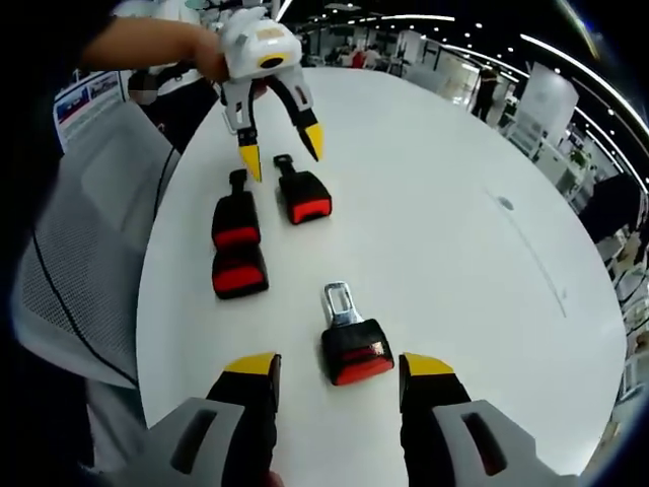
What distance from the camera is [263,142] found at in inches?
14.41

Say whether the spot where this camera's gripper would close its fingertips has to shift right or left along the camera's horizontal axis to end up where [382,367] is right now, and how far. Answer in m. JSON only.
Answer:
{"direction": "right", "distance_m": 0.036}

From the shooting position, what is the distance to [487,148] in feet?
1.613

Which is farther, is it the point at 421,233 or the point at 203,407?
the point at 421,233

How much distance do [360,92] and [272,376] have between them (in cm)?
87.6

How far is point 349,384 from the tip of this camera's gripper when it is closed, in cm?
6.2

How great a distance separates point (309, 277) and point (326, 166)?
0.638ft

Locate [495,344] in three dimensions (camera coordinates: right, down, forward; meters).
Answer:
(0.188, 0.106, 0.177)

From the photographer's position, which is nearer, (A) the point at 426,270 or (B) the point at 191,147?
(A) the point at 426,270

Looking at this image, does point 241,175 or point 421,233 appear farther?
point 241,175

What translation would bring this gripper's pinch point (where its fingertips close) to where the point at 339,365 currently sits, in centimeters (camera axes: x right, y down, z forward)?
(0.2, 2.3, 1.9)

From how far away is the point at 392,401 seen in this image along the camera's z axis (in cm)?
15.0

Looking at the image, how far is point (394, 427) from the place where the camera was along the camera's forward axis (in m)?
0.135

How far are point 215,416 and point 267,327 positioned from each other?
0.450 ft

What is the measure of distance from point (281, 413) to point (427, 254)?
0.228m

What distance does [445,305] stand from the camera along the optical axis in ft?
0.669

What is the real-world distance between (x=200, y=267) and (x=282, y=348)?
0.425 ft

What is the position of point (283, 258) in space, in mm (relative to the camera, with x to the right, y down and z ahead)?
(-51, 6, 225)

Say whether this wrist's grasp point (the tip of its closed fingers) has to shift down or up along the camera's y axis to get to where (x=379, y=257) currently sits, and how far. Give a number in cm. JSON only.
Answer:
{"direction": "up", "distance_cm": 5.6}

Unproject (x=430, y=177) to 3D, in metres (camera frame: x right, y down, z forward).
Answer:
(0.175, -0.132, 0.335)

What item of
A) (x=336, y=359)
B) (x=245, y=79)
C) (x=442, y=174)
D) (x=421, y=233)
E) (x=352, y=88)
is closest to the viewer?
(x=336, y=359)

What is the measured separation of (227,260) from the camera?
0.182 metres

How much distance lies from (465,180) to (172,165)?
1.953 feet

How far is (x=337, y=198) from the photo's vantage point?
0.281 m

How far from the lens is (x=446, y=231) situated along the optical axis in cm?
26.4

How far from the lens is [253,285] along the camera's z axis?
0.186 metres

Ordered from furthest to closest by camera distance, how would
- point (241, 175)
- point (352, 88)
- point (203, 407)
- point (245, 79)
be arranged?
point (352, 88) > point (241, 175) > point (245, 79) > point (203, 407)
